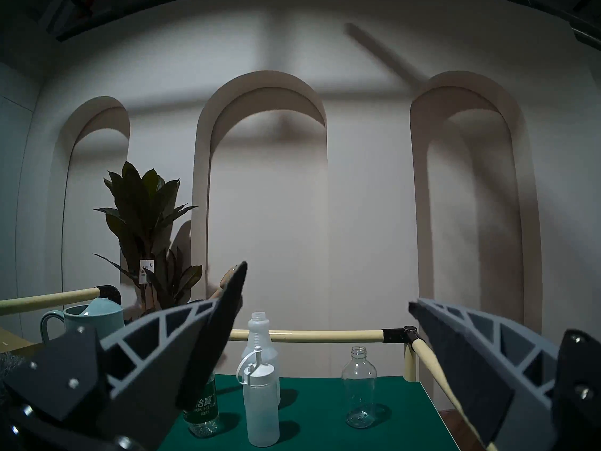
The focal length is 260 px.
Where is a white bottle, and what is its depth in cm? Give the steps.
Location: (260, 378)
Edges: (243, 399), (276, 393)
Size in pixels = √((276 − 243)² + (399 − 393)²) = 34 px
True size ≈ 5.1 cm
Distance = focal length × true size ÷ size in pixels = 260 × 5.1 ÷ 34 = 39.0 cm
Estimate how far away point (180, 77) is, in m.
1.55
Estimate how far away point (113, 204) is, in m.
1.66
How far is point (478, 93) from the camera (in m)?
1.70
